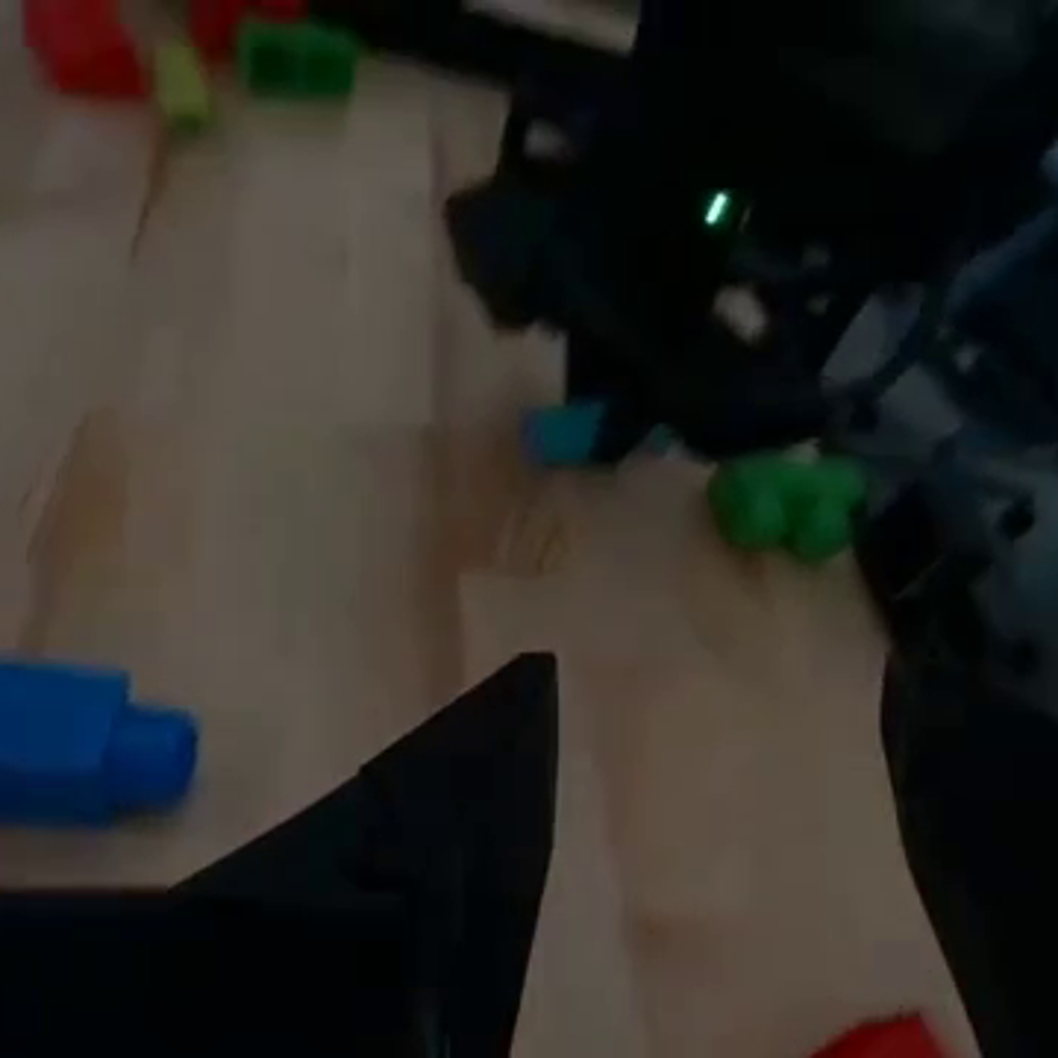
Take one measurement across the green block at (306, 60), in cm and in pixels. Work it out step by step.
Actual size ≈ 6.4 cm
Edges: (238, 56), (355, 63)
Size in pixels = √((355 - 238)² + (63 - 56)²) = 117 px
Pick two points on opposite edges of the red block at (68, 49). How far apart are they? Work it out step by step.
Actual size ≈ 5.1 cm
Edges: (30, 49), (133, 49)
Size in pixels = 133 - 30 = 103 px
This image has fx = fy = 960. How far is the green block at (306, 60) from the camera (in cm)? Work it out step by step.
Depth = focal length × actual size / size in pixels = 960 × 6.4 / 117 = 52.5 cm
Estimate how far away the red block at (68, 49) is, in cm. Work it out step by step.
Depth = focal length × actual size / size in pixels = 960 × 5.1 / 103 = 47.5 cm
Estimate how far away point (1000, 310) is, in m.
1.458
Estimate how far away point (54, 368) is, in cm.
36.4
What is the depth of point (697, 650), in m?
0.387
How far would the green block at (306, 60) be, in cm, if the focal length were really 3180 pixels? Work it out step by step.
Depth = focal length × actual size / size in pixels = 3180 × 6.4 / 117 = 173.9 cm
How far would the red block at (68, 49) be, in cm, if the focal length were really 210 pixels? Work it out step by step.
Depth = focal length × actual size / size in pixels = 210 × 5.1 / 103 = 10.4 cm
